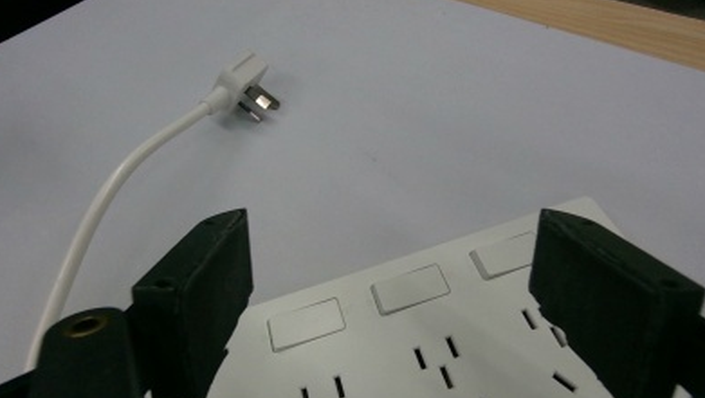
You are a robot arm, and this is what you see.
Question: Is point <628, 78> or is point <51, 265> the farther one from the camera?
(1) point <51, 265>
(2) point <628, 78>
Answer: (2) point <628, 78>

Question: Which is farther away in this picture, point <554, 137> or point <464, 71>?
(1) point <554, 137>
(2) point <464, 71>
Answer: (2) point <464, 71>

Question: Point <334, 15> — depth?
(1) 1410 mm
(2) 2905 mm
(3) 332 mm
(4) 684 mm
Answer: (3) 332 mm

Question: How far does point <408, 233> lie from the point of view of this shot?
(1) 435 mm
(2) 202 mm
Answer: (2) 202 mm

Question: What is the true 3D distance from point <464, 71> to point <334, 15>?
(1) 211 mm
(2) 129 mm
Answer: (2) 129 mm

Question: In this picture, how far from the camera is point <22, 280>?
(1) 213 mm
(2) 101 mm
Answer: (1) 213 mm

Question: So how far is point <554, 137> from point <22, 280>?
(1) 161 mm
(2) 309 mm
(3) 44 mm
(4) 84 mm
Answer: (2) 309 mm

